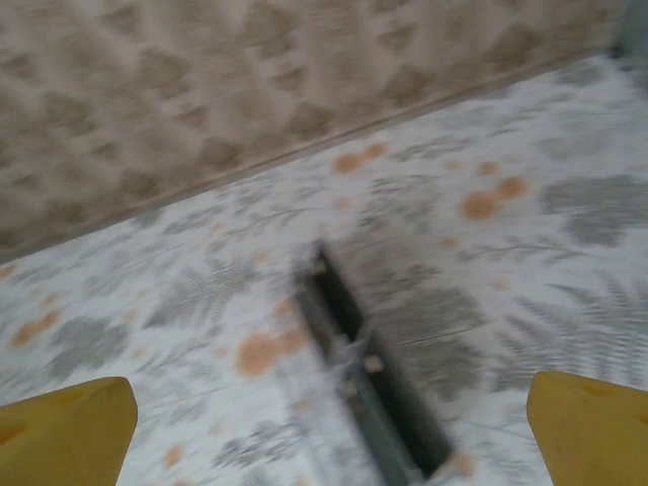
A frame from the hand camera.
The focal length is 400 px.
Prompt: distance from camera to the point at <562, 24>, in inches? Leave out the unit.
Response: 19.2

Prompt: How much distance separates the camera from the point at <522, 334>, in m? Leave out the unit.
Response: 0.337

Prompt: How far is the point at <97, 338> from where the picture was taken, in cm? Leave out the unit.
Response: 49.0

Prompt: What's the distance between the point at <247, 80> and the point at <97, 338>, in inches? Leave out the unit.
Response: 14.7

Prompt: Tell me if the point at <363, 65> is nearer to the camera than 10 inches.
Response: no

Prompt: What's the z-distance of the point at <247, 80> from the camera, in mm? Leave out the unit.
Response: 497

